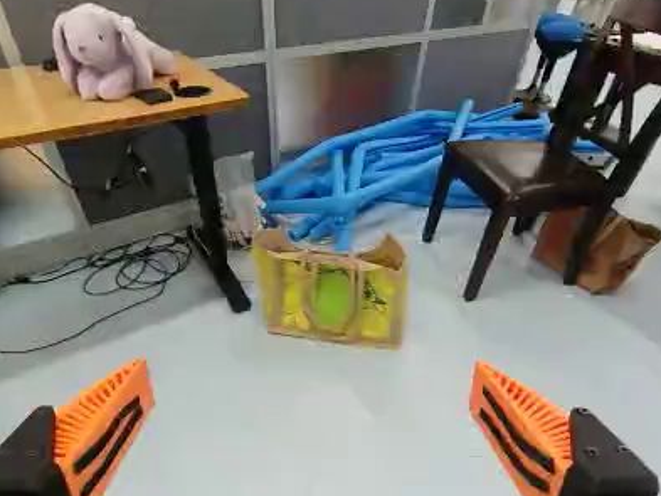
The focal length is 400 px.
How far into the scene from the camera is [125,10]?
53.22 inches

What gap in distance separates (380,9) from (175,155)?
3.588ft

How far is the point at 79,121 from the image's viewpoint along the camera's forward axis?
33.25 inches

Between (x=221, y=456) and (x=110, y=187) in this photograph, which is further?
(x=110, y=187)

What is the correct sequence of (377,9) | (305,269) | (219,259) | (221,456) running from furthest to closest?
1. (377,9)
2. (219,259)
3. (305,269)
4. (221,456)

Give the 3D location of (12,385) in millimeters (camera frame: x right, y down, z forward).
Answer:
(-942, 407, 1106)

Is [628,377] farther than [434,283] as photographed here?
No

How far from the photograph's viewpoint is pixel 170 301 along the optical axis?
143.1 cm

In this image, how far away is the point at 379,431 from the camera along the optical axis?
1.055 meters

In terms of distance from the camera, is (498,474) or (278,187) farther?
(278,187)

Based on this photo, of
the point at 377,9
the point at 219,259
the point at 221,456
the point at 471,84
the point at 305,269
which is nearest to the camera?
the point at 221,456

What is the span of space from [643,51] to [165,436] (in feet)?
5.830

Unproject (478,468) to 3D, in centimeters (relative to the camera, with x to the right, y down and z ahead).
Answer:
(37.4, 55.7, 98.6)

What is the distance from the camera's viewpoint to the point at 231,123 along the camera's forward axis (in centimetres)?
171.3

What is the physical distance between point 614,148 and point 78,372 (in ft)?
6.002

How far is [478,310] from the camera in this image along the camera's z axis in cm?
146.7

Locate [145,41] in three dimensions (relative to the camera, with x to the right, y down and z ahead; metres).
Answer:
(-0.474, -0.526, 1.058)

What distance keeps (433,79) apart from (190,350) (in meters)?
1.855

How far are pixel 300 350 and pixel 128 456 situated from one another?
56.0cm

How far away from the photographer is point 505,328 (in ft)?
4.580

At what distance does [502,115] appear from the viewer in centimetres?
242.1

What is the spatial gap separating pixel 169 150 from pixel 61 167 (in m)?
0.384

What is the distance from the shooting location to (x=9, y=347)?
1.223 meters
